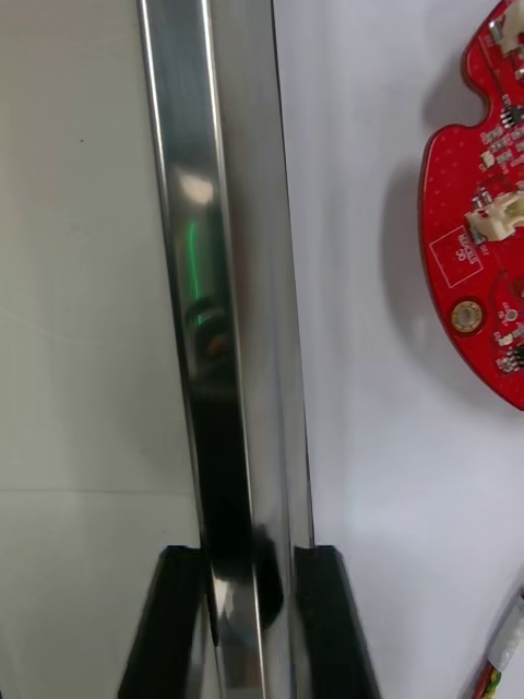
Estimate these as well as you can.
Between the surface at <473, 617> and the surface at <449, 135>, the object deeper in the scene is the surface at <473, 617>.
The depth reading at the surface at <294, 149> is 3 inches.
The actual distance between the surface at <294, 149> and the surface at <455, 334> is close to 2 inches.
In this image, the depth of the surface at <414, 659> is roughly 5 inches.
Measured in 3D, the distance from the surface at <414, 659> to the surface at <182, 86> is 6 inches.
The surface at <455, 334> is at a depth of 3 inches.
